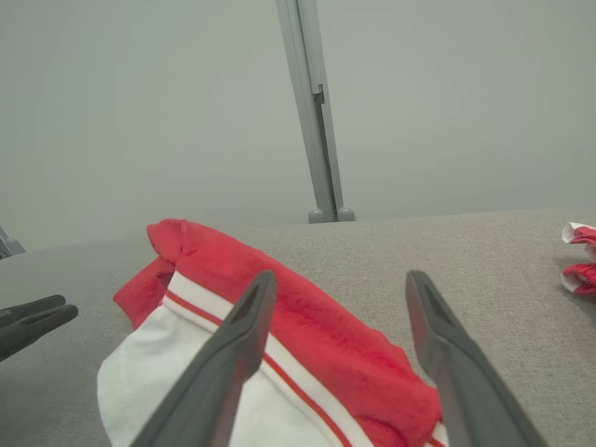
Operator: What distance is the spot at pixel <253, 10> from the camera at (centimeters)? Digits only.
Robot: 61.6
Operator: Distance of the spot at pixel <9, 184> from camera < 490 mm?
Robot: Nope
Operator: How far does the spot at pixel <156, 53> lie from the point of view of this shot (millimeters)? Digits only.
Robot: 693
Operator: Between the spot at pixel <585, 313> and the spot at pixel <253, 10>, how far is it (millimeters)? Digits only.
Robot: 671
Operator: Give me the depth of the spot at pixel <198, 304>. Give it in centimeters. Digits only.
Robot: 17.8
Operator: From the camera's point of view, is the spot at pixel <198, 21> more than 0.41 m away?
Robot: Yep
